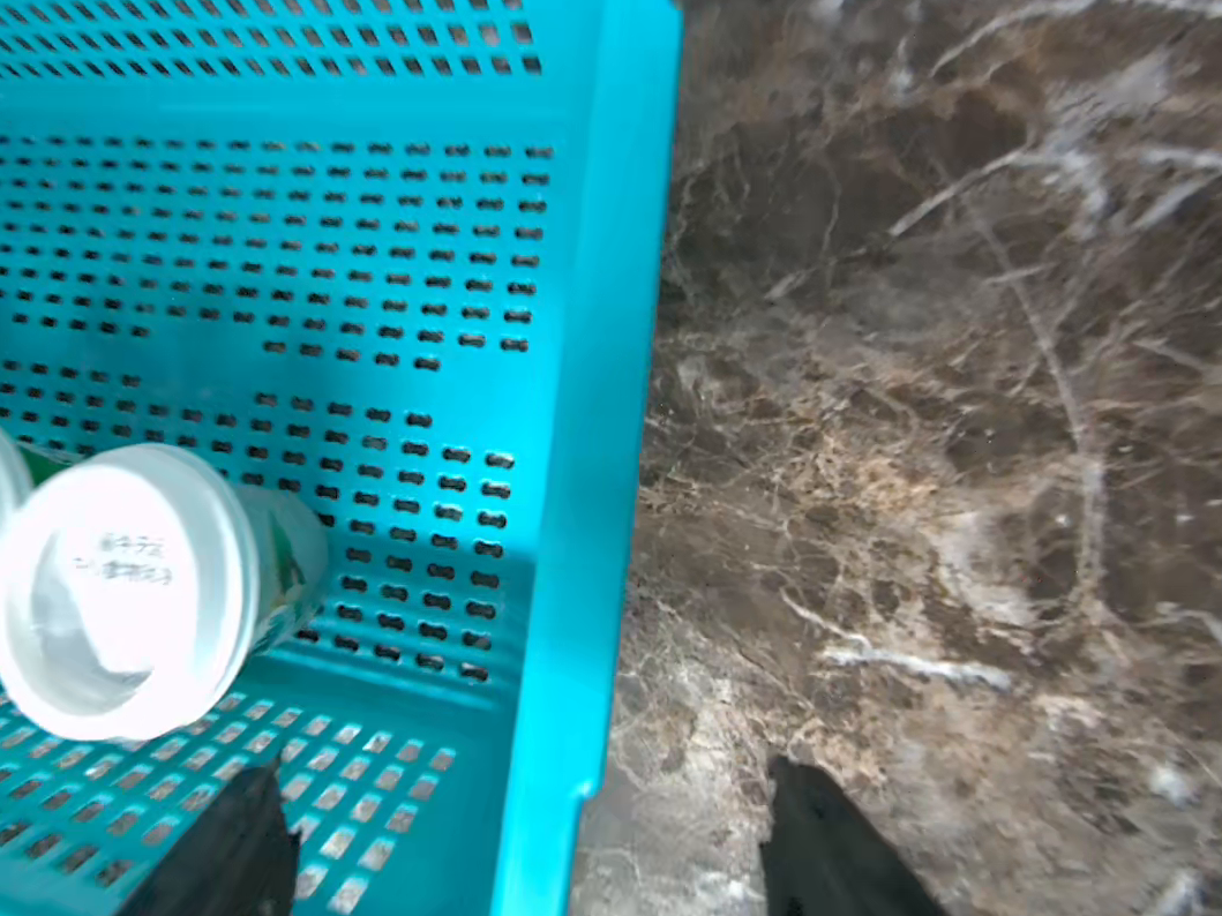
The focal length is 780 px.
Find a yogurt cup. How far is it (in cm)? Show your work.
Location: (163, 571)
Endpoints: (48, 480), (232, 682)
Apparent size = sqrt((232 - 48)^2 + (682 - 480)^2) = 273 px
Physical size: about 7.1 cm
Distance from the camera = focal length * physical size / apparent size = 780 * 7.1 / 273 = 20.3 cm
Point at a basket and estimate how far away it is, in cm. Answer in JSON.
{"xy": [140, 110], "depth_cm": 31.8}
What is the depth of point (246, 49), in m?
0.27
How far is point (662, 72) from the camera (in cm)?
15.2
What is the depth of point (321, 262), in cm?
28.5
